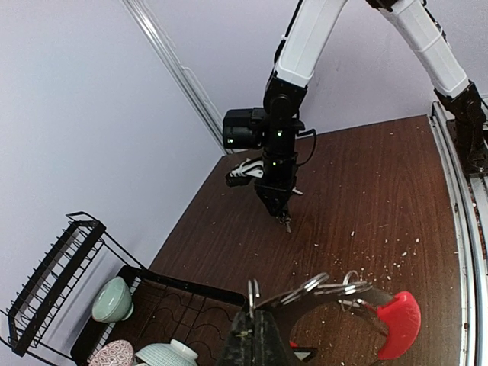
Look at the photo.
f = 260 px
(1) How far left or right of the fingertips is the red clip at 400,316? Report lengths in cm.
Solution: right: 6.7
